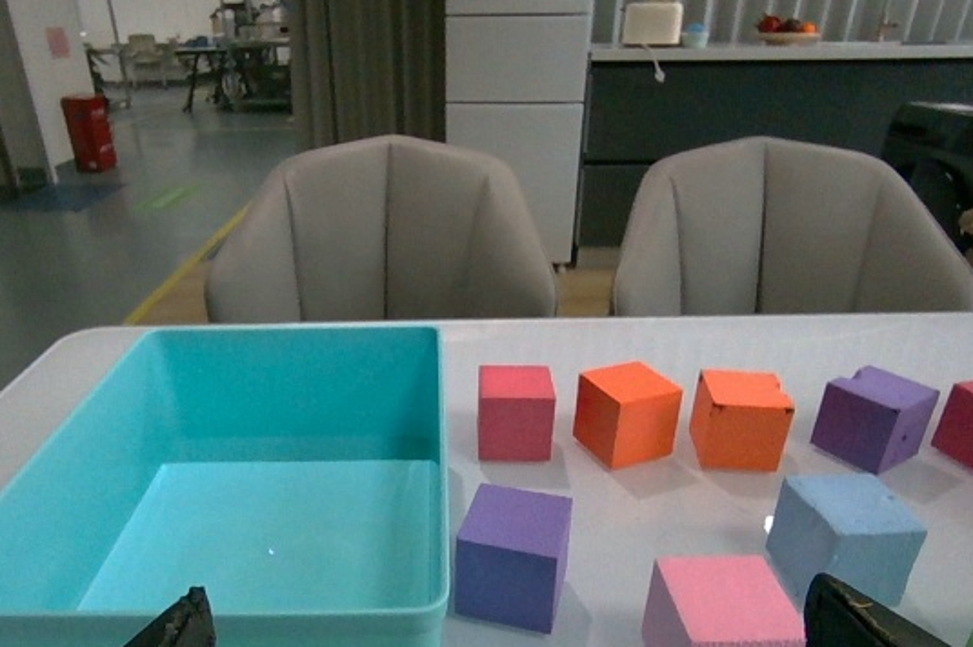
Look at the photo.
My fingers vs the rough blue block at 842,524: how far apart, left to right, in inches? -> Just about 9.2 inches to the right.
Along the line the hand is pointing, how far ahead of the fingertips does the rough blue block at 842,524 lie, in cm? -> 25.6 centimeters more.
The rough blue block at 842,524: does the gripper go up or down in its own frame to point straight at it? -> Shift down.
